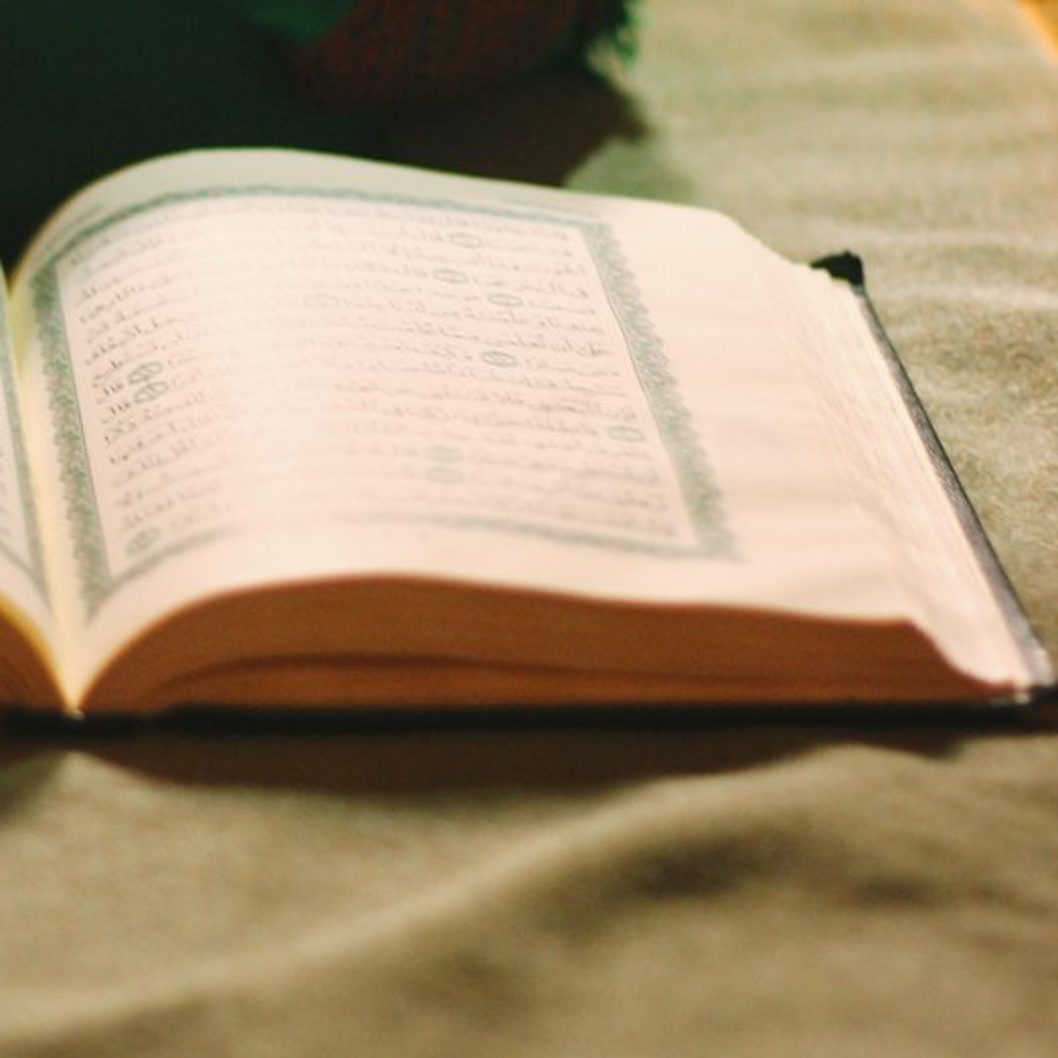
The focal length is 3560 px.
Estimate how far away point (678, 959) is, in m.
0.51
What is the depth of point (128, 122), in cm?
63.3
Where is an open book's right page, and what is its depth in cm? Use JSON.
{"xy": [470, 435], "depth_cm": 55.1}
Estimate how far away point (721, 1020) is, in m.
0.50
